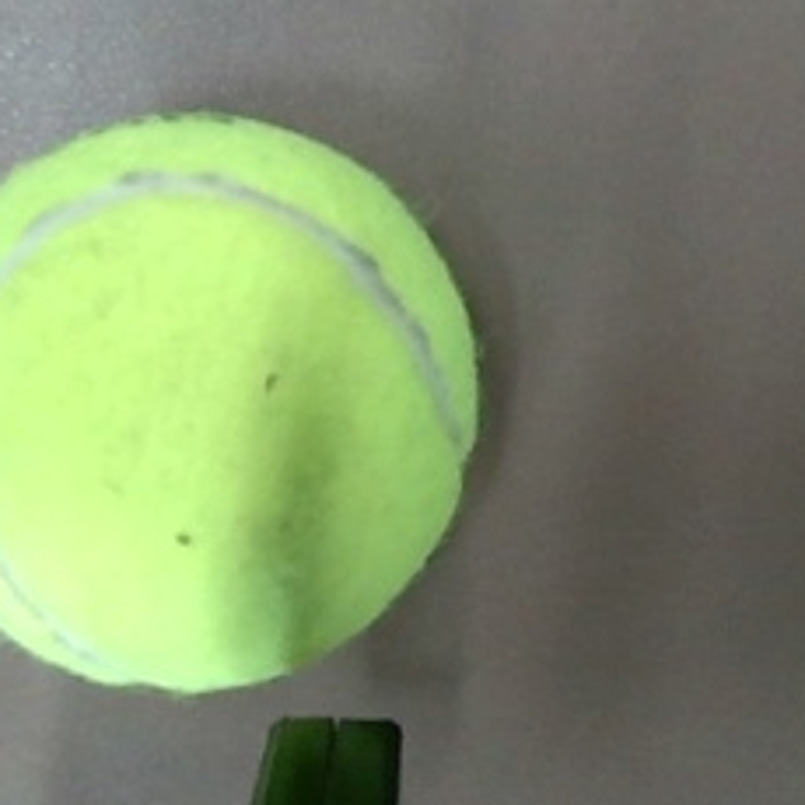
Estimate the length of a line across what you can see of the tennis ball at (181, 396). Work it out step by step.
True size ≈ 5.9 cm
Edges: (59, 151), (312, 659)
Size in the image = √((312 − 59)² + (659 − 151)²) = 568 px
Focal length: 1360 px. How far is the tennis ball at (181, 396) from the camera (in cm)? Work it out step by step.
Depth = focal length × true size ÷ size in the image = 1360 × 5.9 ÷ 568 = 14.1 cm
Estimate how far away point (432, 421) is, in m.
0.14
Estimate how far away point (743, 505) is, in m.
0.18
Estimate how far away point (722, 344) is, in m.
0.18
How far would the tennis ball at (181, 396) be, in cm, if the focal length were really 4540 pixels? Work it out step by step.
Depth = focal length × true size ÷ size in the image = 4540 × 5.9 ÷ 568 = 47.2 cm
